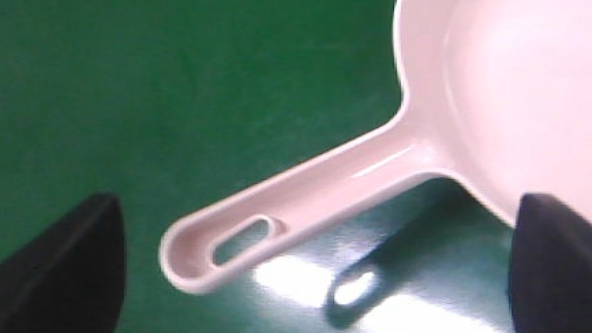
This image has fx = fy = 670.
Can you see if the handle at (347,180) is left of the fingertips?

Nope.

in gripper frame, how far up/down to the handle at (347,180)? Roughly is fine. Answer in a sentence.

The up/down move of the end effector in its own frame that lines it up with the handle at (347,180) is 3 in down.

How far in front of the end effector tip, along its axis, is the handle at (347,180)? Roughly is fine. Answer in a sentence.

The approach-axis offset between the TCP and the handle at (347,180) is 6 in.

